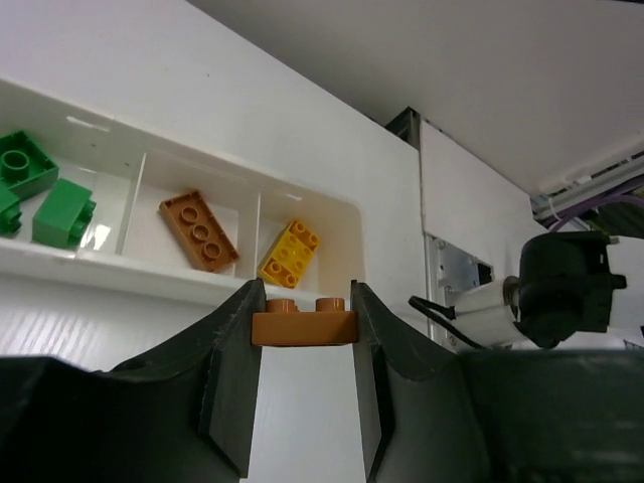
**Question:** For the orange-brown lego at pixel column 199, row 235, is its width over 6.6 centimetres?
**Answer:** no

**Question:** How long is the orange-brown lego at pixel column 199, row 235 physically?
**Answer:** That's around 6.5 centimetres.

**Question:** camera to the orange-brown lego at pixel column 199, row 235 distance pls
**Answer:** Looks like 29.8 centimetres.

